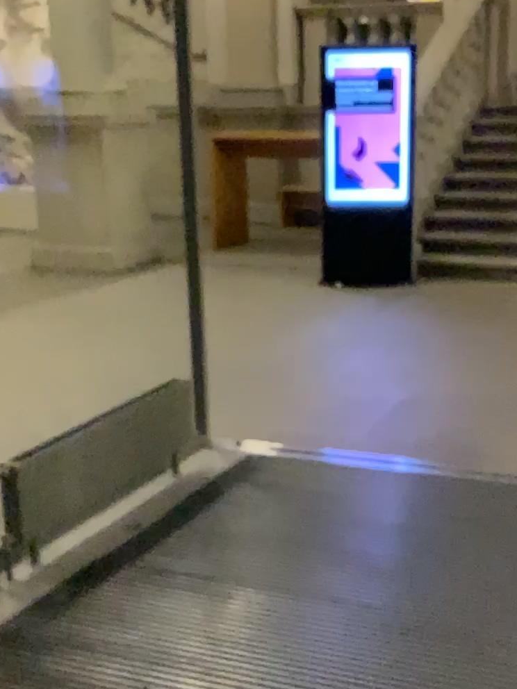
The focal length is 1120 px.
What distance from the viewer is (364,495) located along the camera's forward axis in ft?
14.2

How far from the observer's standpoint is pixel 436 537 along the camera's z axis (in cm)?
392

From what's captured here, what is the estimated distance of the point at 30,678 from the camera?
3.07 metres

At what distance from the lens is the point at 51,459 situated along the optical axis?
12.9ft

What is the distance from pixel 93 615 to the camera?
3.44 metres

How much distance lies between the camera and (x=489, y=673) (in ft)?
9.87

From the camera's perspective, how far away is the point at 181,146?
16.0ft

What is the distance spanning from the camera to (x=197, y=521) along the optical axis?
4.14 m

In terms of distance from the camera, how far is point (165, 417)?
4.67m
